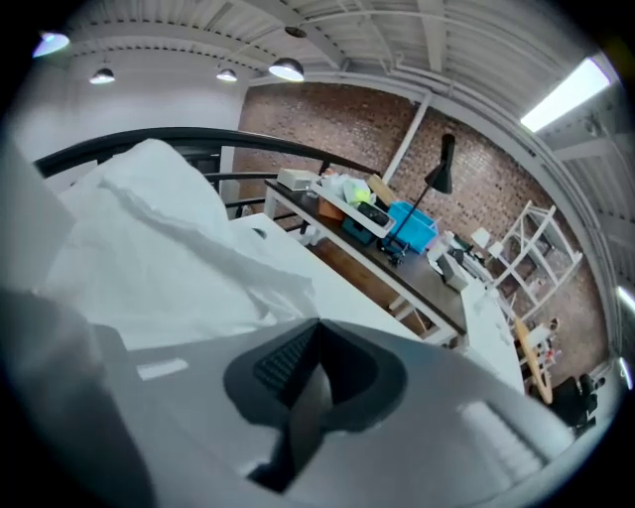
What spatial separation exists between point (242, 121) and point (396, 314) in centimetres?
687.5

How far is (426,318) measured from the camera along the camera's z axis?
138.4cm

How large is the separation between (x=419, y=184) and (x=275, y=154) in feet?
11.755

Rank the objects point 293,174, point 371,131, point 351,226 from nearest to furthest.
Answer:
point 351,226, point 293,174, point 371,131

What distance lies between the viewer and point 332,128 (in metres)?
2.543

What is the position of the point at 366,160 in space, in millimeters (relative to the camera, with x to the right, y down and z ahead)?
(855, -1567, 2411)

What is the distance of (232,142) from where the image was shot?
0.573 meters

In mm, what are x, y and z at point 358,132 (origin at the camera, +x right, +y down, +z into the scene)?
(724, -2107, 2304)

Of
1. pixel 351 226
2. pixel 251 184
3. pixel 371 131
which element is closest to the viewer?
pixel 351 226

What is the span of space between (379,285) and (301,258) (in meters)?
1.512

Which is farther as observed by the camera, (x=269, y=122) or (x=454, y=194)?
(x=269, y=122)

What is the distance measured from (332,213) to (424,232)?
0.500 meters

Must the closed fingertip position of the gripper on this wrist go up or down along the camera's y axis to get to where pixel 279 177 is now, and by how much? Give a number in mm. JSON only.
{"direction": "up", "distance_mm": 453}

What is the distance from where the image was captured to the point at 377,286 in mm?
1612

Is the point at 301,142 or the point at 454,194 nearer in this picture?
the point at 454,194

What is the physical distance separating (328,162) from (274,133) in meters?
3.518

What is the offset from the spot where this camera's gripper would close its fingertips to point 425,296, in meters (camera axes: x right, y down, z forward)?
(0.395, 0.127, 0.359)

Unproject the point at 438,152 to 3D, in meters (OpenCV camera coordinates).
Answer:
(1.814, -1.448, 1.689)

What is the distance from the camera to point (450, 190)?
486mm

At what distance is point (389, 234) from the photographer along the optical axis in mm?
758

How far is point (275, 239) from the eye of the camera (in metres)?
0.417

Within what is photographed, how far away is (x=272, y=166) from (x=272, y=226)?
422.5cm

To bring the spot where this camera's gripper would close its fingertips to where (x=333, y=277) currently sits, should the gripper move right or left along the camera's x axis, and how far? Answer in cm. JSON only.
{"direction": "right", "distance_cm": 4.5}

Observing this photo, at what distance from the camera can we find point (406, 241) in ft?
2.475

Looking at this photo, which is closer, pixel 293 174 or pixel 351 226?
pixel 351 226

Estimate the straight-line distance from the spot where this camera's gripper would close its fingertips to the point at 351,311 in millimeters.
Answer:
244

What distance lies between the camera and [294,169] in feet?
11.234
